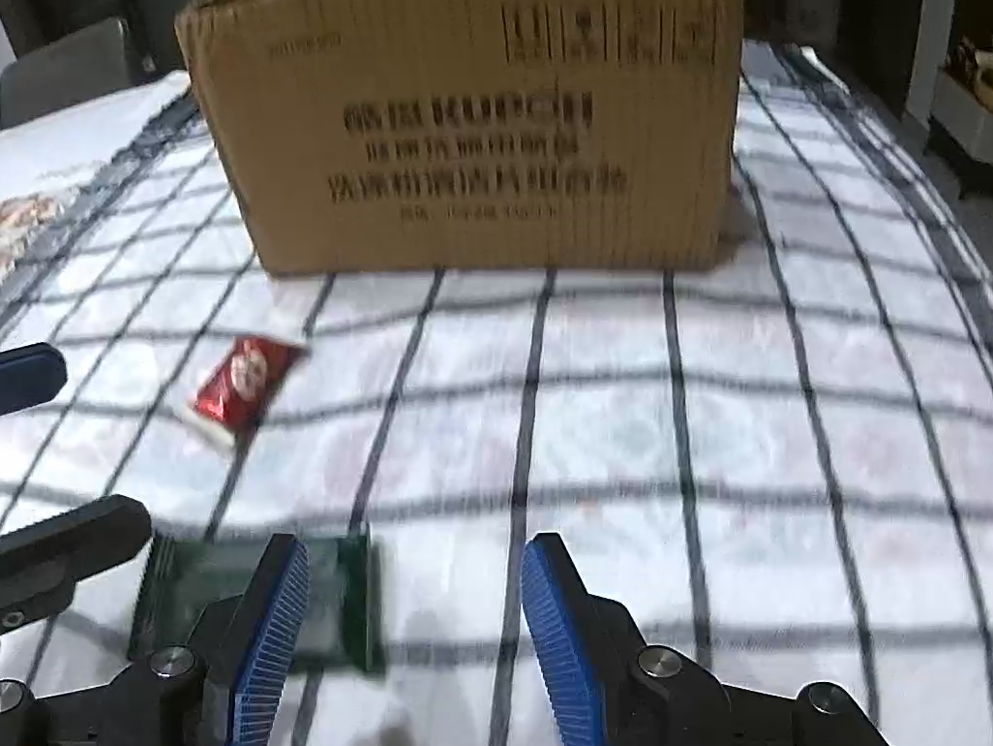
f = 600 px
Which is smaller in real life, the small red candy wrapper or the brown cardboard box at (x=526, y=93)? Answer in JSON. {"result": "small red candy wrapper"}
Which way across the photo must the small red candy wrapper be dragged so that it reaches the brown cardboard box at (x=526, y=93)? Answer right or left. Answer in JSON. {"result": "right"}
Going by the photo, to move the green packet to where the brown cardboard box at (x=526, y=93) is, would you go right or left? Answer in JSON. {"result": "right"}
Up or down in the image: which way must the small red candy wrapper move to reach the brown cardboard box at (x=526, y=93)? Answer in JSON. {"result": "up"}
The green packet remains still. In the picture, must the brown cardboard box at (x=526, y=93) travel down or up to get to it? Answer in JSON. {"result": "down"}
